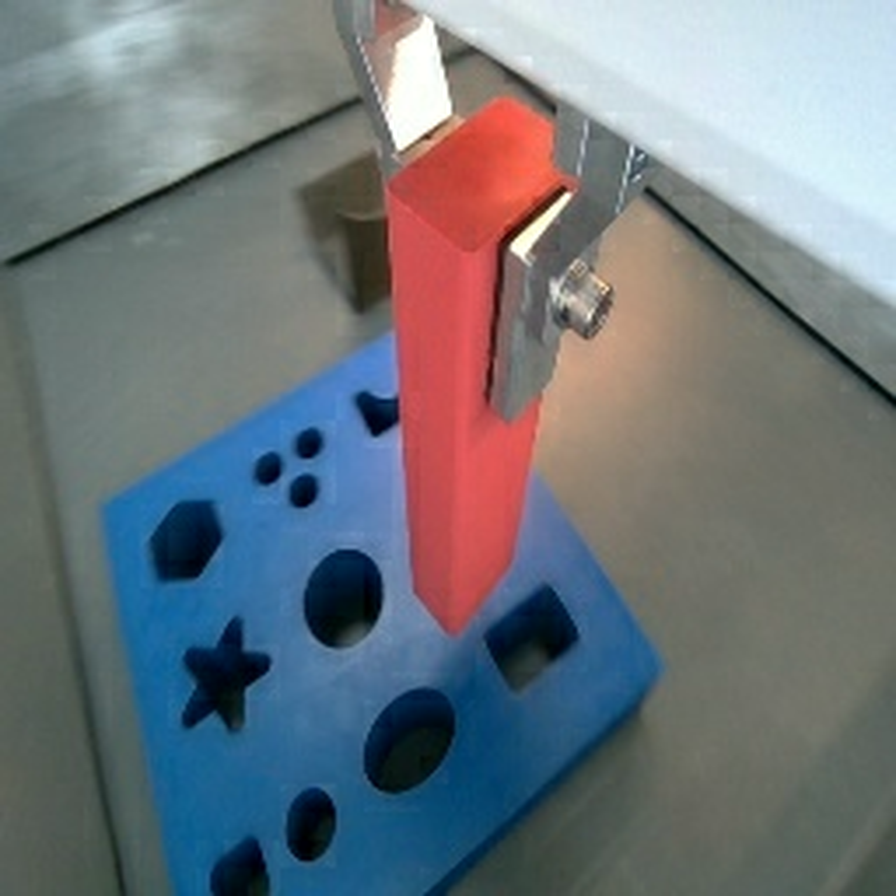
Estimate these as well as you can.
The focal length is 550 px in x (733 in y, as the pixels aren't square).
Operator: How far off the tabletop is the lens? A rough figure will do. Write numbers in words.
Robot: twelve inches
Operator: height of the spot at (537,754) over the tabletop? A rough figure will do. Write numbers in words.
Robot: two inches
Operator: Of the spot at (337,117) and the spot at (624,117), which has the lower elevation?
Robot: the spot at (337,117)
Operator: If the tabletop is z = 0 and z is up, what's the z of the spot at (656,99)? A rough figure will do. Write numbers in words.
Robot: eleven inches
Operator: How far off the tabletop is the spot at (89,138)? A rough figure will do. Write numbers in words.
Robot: two inches
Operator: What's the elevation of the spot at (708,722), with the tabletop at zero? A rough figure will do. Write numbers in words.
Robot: zero inches
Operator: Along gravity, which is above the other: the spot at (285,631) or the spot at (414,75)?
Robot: the spot at (414,75)
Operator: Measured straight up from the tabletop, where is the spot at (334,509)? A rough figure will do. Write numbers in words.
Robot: two inches
